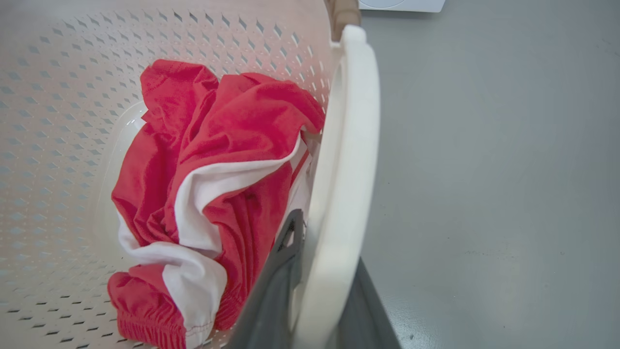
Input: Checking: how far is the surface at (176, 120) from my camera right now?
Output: 19.2 centimetres
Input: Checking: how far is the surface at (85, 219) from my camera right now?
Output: 21.7 centimetres
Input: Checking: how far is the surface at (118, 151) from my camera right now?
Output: 23.8 centimetres
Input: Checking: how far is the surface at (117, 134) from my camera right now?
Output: 23.9 centimetres
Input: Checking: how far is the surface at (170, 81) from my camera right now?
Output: 19.3 centimetres
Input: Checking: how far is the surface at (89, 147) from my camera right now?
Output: 22.5 centimetres
